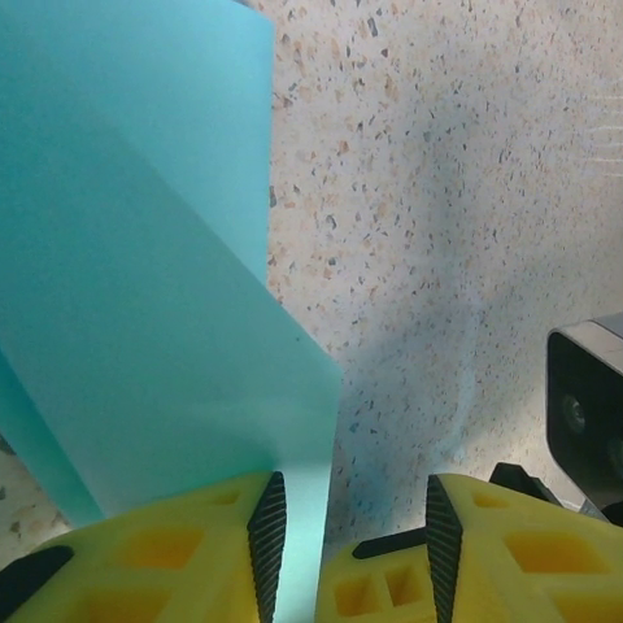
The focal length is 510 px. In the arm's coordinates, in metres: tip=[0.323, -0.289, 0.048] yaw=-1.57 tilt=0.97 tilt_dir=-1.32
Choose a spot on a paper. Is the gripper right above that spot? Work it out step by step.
Paper: at (171, 379)
Spot straight below the gripper: (253, 450)
Offset right in the picture ≈ -0.015 m
Offset up in the picture ≈ 0.020 m
Picture right, in the arm's axes = (cos(yaw), sin(yaw)) = (cos(-1.57), sin(-1.57)) = (0.001, -1.000)
Picture up, in the arm's axes = (-sin(yaw), cos(yaw)) = (1.000, 0.001)
Move = offset right * picture right + offset up * picture up = -0.015 * (0.001, -1.000) + 0.020 * (1.000, 0.001) = (0.020, 0.015) m
Target = tip + move = (0.323, -0.289) + (0.020, 0.015) = (0.343, -0.274) m
Length of the move = sqrt(0.020^2 + 0.015^2) = 0.025 m
Lined up (within 0.02 m)? 0.025 >= 0.02, so no
